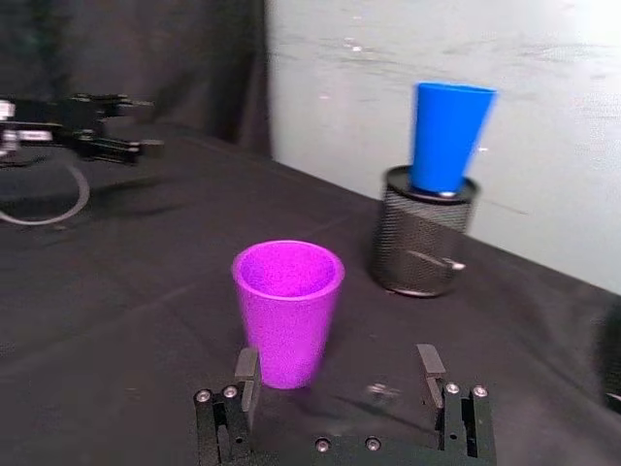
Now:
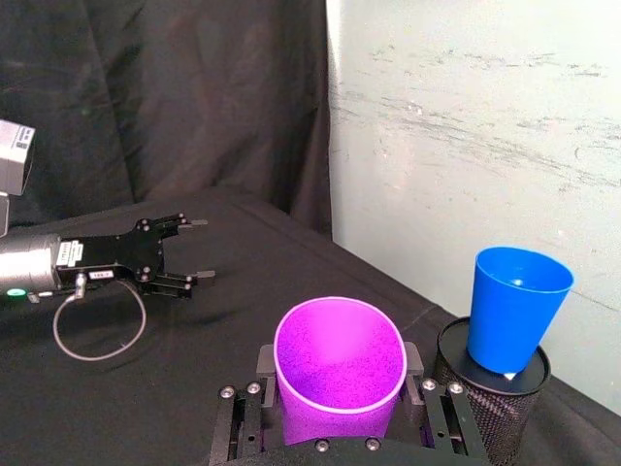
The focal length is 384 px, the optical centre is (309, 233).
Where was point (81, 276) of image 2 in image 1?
[11, 132]
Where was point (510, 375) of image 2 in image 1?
[447, 194]
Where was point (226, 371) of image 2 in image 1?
[171, 244]
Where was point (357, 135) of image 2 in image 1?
[296, 79]
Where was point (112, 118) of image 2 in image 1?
[31, 34]
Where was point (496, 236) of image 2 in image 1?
hidden
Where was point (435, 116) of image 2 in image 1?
[370, 52]
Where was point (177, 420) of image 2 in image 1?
[124, 278]
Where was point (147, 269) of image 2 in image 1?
[87, 130]
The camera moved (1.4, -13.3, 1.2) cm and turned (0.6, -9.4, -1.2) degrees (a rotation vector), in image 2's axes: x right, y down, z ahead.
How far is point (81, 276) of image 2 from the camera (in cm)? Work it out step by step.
Same point in image 1: (11, 132)
Lens distortion: small
With the camera's turn undone = (11, 132) rotated by (-0.6, 9.4, 1.2) degrees = (104, 141)
Disparity in y = 141 − 276 = -135 px
Pixels from centre = 141 − 233 = -92 px
Depth = (focal length × move down − pixels from centre × move ahead) ÷ disparity = (384 × (-13.3) − (-92) × 1.2) ÷ (-135) = (-5107.2 − (-110.4)) ÷ (-135) = -4996.8 ÷ (-135) = 37.0 cm
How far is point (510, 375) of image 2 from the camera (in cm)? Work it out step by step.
Same point in image 1: (447, 194)
Lens distortion: small
With the camera's turn undone = (447, 194) rotated by (-0.6, 9.4, 1.2) degrees = (524, 199)
Disparity in y = 199 − 375 = -176 px
Pixels from centre = 199 − 233 = -34 px
Depth = (focal length × move down − pixels from centre × move ahead) ÷ disparity = (384 × (-13.3) − (-34) × 1.2) ÷ (-176) = (-5107.2 − (-40.8)) ÷ (-176) = -5066.4 ÷ (-176) = 28.8 cm
